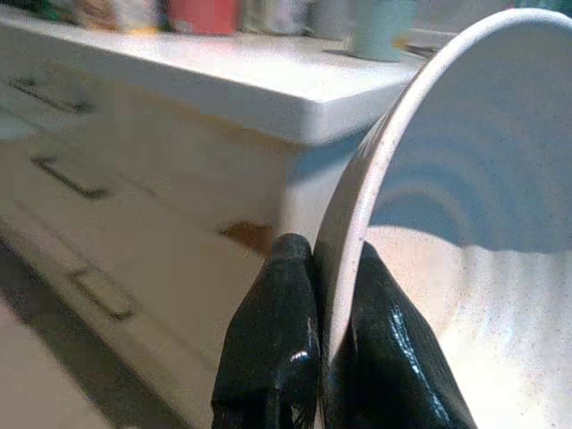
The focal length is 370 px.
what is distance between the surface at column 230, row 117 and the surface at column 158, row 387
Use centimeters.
68.5 centimeters.
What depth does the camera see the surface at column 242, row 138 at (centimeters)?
34.6 centimeters.
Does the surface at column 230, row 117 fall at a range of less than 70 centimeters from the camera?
Yes.
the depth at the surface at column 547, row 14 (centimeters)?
8.4 centimeters.
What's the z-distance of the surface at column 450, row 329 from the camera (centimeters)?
15.2 centimeters.
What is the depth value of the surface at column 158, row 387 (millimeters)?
790 millimeters.
